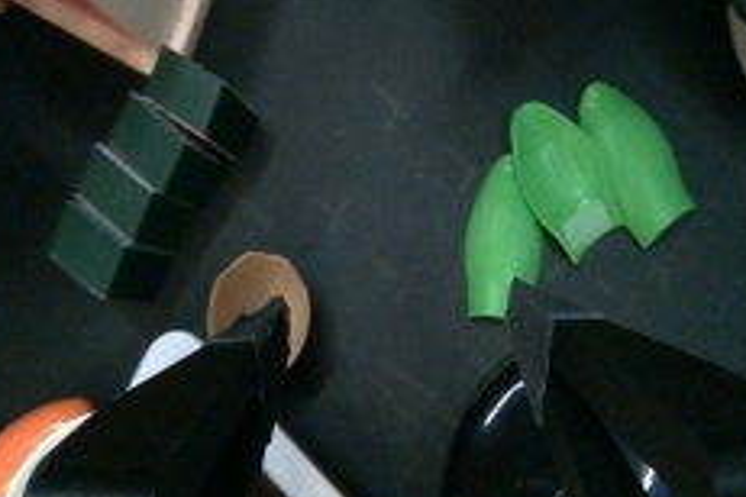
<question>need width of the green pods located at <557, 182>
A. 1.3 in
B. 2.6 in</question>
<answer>A</answer>
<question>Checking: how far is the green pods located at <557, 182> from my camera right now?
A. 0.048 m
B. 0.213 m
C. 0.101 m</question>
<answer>B</answer>
